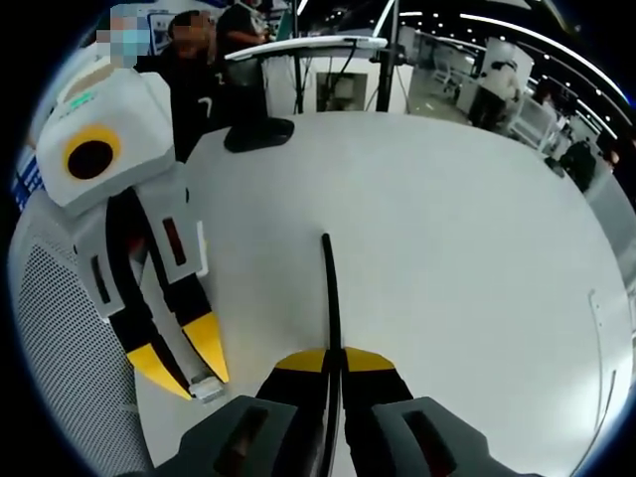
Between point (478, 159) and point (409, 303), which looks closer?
point (409, 303)

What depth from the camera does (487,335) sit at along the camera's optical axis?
0.389 feet

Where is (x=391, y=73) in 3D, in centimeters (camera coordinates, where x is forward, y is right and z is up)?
(34.7, 14.9, 40.5)

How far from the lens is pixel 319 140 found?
255 mm

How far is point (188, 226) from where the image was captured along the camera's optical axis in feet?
0.32

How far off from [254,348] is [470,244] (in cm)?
20.0

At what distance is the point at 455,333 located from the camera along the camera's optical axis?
0.12 metres

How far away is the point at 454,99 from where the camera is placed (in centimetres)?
273.5

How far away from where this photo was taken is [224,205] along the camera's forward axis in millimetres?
189

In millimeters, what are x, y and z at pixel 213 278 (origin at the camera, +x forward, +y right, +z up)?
(146, -89, -25)

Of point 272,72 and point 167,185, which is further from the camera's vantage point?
point 272,72

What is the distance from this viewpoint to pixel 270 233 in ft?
0.56

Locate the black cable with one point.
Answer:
(332, 287)

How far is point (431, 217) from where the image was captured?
7.18 inches

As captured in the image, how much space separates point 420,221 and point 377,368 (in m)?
0.14

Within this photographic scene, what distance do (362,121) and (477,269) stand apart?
0.909 feet

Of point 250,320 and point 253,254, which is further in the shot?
point 253,254

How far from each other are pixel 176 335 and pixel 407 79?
1.92 m
